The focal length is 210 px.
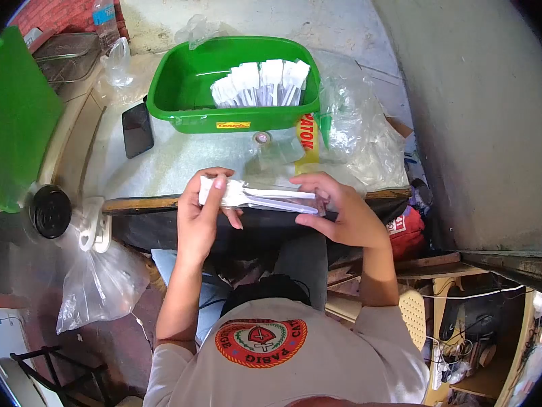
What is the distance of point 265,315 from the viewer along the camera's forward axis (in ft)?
1.272

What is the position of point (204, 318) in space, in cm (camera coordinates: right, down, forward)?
(-16.8, 29.1, 45.1)

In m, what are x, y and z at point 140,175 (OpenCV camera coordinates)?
(-0.307, -0.067, 0.419)

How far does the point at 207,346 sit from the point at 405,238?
1.159 meters

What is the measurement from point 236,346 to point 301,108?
0.451 metres

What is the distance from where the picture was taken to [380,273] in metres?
0.289

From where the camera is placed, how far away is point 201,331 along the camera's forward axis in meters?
0.398

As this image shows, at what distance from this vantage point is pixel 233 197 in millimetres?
268

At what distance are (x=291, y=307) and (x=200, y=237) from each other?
11.22 inches

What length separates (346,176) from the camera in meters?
0.429

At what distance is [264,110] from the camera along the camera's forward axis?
414 millimetres

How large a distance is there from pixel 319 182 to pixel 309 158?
23.4 centimetres

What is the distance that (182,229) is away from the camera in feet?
0.821

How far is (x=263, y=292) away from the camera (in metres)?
0.475

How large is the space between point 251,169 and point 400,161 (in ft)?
1.237

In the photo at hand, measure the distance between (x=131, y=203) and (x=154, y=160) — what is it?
0.115m

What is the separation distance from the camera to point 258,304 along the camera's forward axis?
41.9cm

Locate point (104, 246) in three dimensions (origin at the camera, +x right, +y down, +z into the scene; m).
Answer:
(-0.424, 0.107, 0.393)
